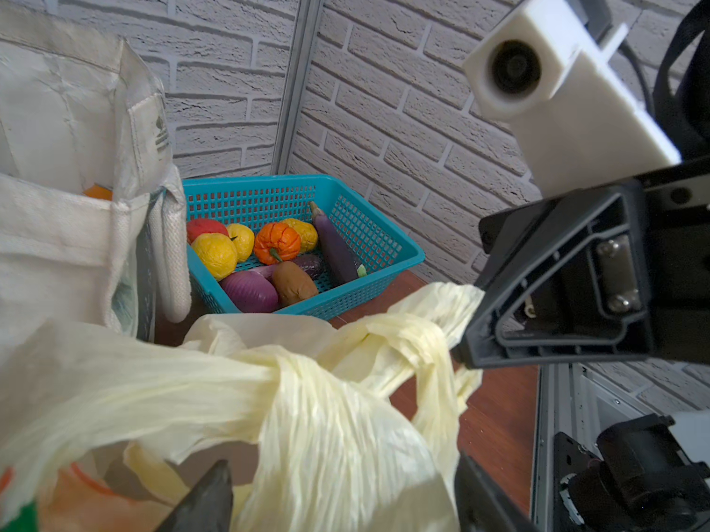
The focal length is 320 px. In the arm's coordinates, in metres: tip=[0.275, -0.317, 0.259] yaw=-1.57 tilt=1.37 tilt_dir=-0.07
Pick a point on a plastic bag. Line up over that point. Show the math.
Plastic bag: at (348, 493)
Where the gripper would land: (342, 474)
Error right in the picture ≈ 0.001 m
Error up in the picture ≈ -0.006 m
Picture right, in the arm's axes = (cos(yaw), sin(yaw)) = (cos(-1.57), sin(-1.57)) = (0.001, -1.000)
Picture up, in the arm's axes = (-sin(yaw), cos(yaw)) = (1.000, 0.001)
Move = error right × picture right + error up × picture up = 0.001 × (0.001, -1.000) + (-0.006) × (1.000, 0.001) = (-0.006, -0.001) m
Goal = tip + move = (0.275, -0.317) + (-0.006, -0.001) = (0.269, -0.318) m
Length of the move = √((-0.006)² + (-0.001)²) = 0.006 m
Already lined up (within 0.02 m)? 0.006 < 0.02, so yes
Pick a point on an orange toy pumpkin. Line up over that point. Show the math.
Orange toy pumpkin: at (276, 246)
Where the gripper would land: (342, 474)
Error right in the picture ≈ -0.050 m
Error up in the picture ≈ 0.396 m
Picture right, in the arm's axes = (cos(yaw), sin(yaw)) = (cos(-1.57), sin(-1.57)) = (0.001, -1.000)
Picture up, in the arm's axes = (-sin(yaw), cos(yaw)) = (1.000, 0.001)
Move = error right × picture right + error up × picture up = -0.050 × (0.001, -1.000) + 0.396 × (1.000, 0.001) = (0.396, 0.050) m
Goal = tip + move = (0.275, -0.317) + (0.396, 0.050) = (0.671, -0.267) m
Length of the move = √(0.396² + 0.050²) = 0.399 m
Already lined up (within 0.02 m)? 0.399 ≥ 0.02, so no
